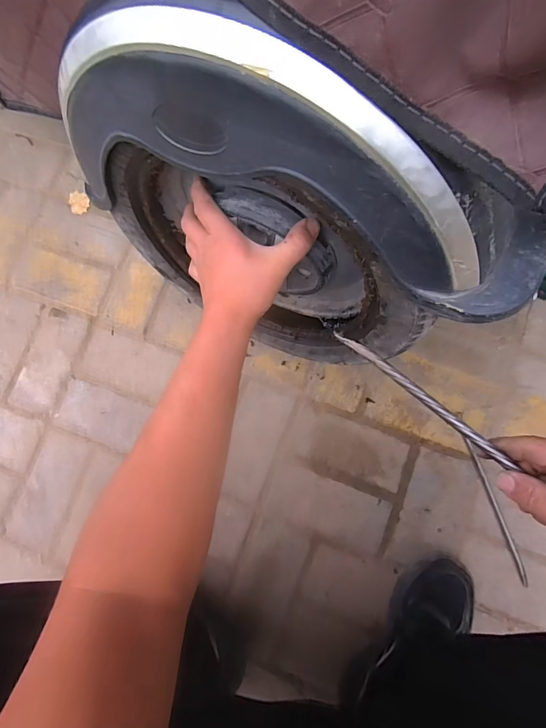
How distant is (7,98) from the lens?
496 mm

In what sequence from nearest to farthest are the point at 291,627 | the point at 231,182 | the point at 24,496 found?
the point at 231,182 → the point at 291,627 → the point at 24,496

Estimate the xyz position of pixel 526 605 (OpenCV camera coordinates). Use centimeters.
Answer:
(37.1, 35.4, 56.3)

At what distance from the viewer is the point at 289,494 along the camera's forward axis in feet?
2.03

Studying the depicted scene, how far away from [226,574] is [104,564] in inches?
16.56

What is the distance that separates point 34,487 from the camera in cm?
65.5

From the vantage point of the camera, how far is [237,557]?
604 mm

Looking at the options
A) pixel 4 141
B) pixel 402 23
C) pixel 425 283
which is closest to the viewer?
pixel 402 23

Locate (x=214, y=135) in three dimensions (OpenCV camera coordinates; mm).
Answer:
(-37, -145, 245)

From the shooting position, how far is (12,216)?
742 millimetres

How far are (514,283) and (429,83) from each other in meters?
0.17

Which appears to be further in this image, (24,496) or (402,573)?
(24,496)

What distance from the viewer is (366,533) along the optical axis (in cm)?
60.0

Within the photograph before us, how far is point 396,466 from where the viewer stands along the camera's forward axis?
609mm

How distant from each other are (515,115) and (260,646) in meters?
0.66

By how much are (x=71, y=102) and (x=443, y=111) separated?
0.27 m

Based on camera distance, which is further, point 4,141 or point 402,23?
point 4,141

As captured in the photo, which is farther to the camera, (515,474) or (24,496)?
(24,496)

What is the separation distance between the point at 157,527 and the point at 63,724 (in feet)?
0.32

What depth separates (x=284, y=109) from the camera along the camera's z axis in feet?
0.69

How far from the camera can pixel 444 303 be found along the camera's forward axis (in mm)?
296

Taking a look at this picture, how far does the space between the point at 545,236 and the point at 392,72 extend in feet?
0.66

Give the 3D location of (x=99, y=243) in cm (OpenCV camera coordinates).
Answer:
(-32.8, -22.8, 72.6)
